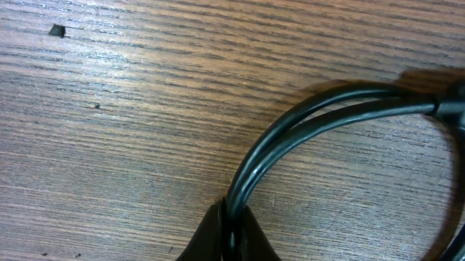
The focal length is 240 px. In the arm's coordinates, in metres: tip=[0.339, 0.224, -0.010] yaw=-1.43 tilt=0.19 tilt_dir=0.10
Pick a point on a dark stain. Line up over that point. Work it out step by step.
Dark stain: pixel (59, 29)
Spot straight below the gripper: (229, 212)
Error right in the picture ≈ -0.060 m
Error up in the picture ≈ 0.071 m
Picture right, in the arm's axes = (cos(yaw), sin(yaw)) = (cos(-1.43), sin(-1.43)) = (0.140, -0.990)
Picture up, in the arm's axes = (-sin(yaw), cos(yaw)) = (0.990, 0.140)
Move = error right · picture right + error up · picture up = -0.060 · (0.140, -0.990) + 0.071 · (0.990, 0.140) = (0.062, 0.069) m
Target = tip + move = (0.339, 0.224) + (0.062, 0.069) = (0.401, 0.293) m
Length of the move = √(0.062² + 0.069²) = 0.093 m
Lined up before the move (within 0.02 m)? 0.093 ≥ 0.02, so no
